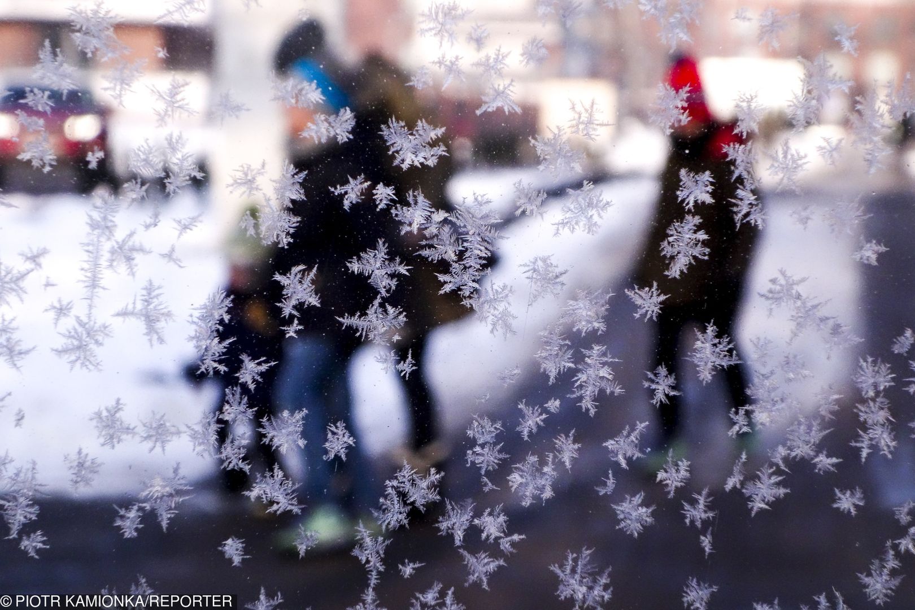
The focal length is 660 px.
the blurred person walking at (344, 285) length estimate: 6.0 ft
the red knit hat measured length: 0.8 ft
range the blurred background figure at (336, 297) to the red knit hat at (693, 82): 4.8 ft
